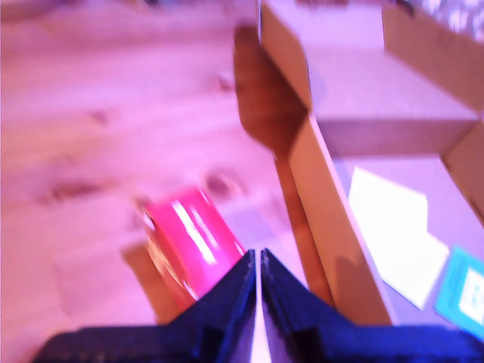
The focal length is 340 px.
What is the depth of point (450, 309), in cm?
29.1
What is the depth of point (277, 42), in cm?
36.1
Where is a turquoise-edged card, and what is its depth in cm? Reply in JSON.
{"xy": [464, 290], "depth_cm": 30.4}
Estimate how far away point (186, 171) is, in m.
0.328
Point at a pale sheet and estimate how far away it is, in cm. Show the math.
Position in the image: (396, 239)
Edge pixels: (377, 176), (427, 295)
Size in pixels = sqrt((427 - 377)**2 + (295 - 176)**2) = 129 px
Physical size ~ 12.6 cm
Depth = focal length * physical size / size in pixels = 340 * 12.6 / 129 = 33.2 cm
